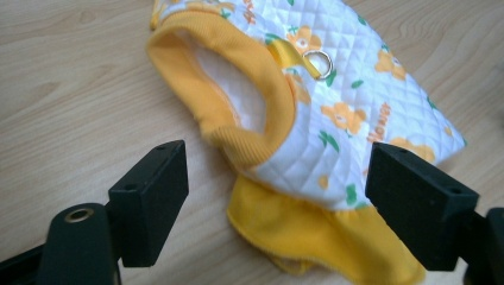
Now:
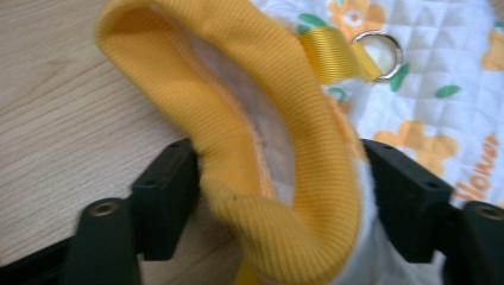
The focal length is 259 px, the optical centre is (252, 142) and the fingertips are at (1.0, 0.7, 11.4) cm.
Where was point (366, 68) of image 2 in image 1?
[311, 70]
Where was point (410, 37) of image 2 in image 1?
[336, 54]
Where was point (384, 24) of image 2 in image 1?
[320, 46]
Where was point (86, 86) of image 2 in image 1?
[126, 81]
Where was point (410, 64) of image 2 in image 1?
[337, 70]
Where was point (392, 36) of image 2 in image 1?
[326, 53]
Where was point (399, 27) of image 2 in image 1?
[329, 49]
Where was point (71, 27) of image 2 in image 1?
[114, 45]
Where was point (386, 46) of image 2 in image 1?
[323, 60]
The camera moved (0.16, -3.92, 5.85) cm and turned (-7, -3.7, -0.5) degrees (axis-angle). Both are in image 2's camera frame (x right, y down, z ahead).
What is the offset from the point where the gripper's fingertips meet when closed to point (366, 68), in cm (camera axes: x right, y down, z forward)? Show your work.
Same point in image 1: (311, 70)
Lens distortion: small
Corrected for the turn = (311, 70) rotated by (7, 3.7, 0.5) degrees = (333, 34)
Shift in y = 34 − 68 = -34 px
Pixels from centre = 34 − 142 = -108 px
Depth = (focal length × move down − pixels from centre × move ahead) / shift = (259 × (-3.92) − (-108) × 5.85) / (-34) = (-1015.28 − (-631.8)) / (-34) = -383.48 / (-34) = 11.3 cm
Right of the camera = (x − centre x) × depth / focal length = (366 − 252) × 11.3 / 259 = 5.0 cm
Down from the camera = (y − centre y) × depth / focal length = (68 − 142) × 11.3 / 259 = -3.2 cm
Offset = (right, down, depth) − fingertips = (5.0, -3.2, 11.3) − (1.0, 0.7, 11.4) = (4.0, -3.9, -0.1) cm
Between the fingers? no
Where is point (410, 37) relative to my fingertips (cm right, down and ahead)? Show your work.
Same point in image 1: (336, 54)
Lens distortion: small
Corrected for the turn = (336, 54) rotated by (7, 3.7, 0.5) degrees = (361, 15)
Shift in x = 361 − 410 = -49 px
Pixels from centre = 361 − 252 = 109 px
Depth = (focal length × move right − pixels from centre × move ahead) / shift = (259 × 0.16 − 109 × 5.85) / (-49) = (41.44 − 637.65) / (-49) = -596.21 / (-49) = 12.2 cm
Right of the camera ≈ 7.6 cm
Down from the camera ≈ -5.0 cm
Offset = (right, down, depth) − fingertips = (7.6, -5.0, 12.2) − (1.0, 0.7, 11.4) = (6.6, -5.7, 0.8) cm
Between the fingers? no
